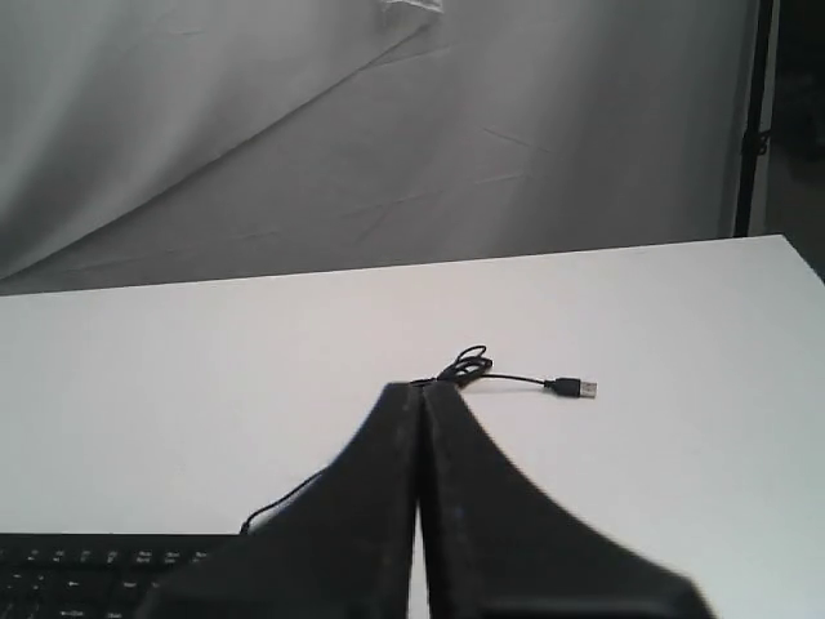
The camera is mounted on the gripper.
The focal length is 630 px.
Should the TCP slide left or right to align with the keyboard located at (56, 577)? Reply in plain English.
With the gripper as reference, the keyboard located at (56, 577) sits to the left.
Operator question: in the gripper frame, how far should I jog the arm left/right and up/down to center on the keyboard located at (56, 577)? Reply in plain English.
The alignment correction needed for the keyboard located at (56, 577) in the gripper frame is 223 millimetres to the left and 240 millimetres down.
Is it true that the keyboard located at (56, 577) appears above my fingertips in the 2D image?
No.
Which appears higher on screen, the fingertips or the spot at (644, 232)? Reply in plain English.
The spot at (644, 232) is higher in the picture.
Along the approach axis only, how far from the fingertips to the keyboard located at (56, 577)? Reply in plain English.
Depth-wise, along the approach, the keyboard located at (56, 577) lies in front of the fingers by 216 millimetres.
